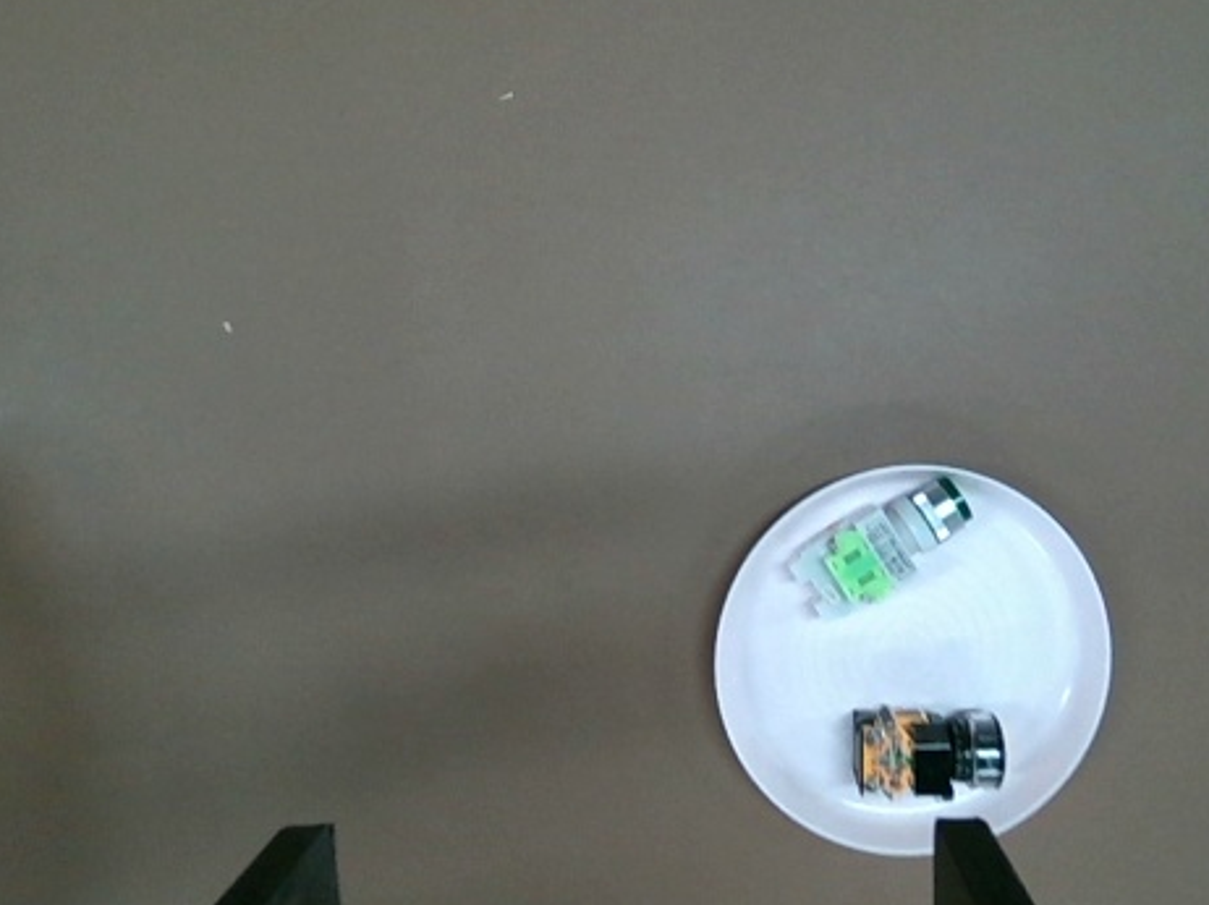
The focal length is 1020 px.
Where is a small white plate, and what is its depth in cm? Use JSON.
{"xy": [995, 626], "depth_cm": 48.1}
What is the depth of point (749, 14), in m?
0.459
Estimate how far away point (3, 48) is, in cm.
45.4
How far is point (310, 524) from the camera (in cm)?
47.5
